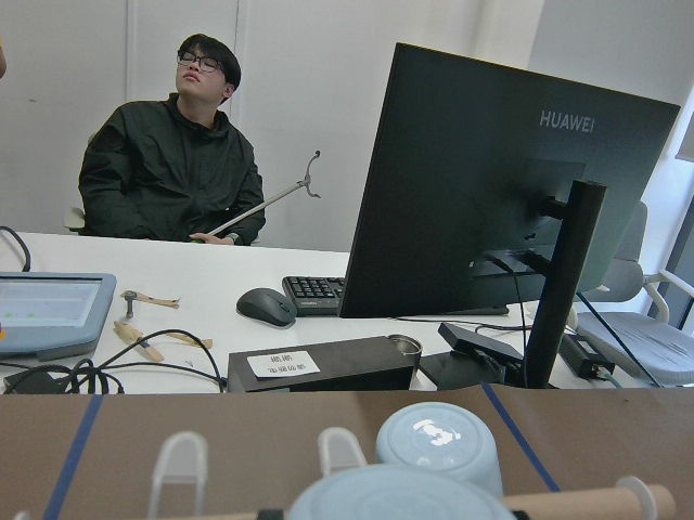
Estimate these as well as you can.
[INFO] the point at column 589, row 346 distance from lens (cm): 86.6
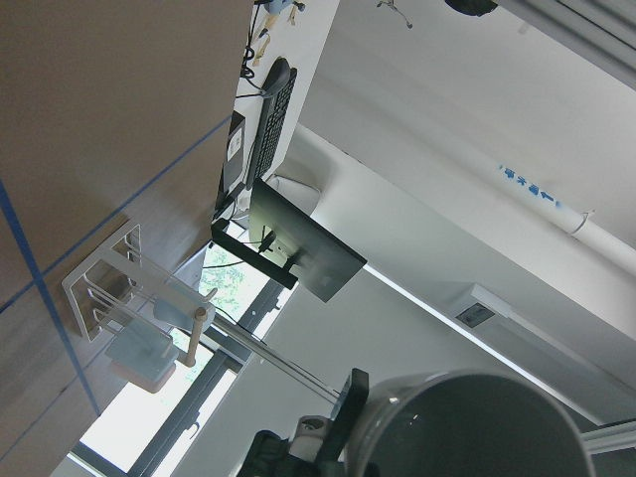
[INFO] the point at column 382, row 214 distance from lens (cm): 259.9
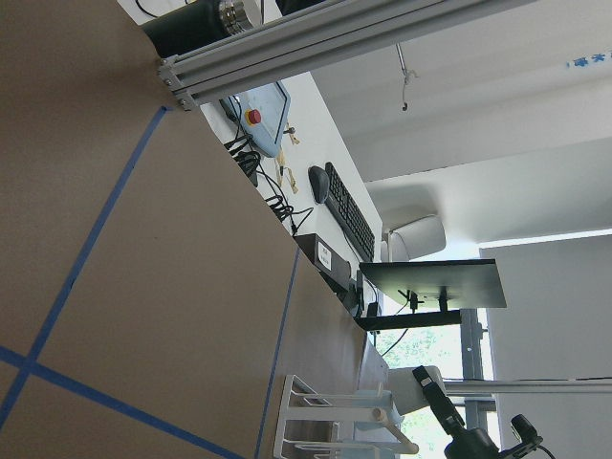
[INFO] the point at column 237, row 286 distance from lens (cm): 67.7
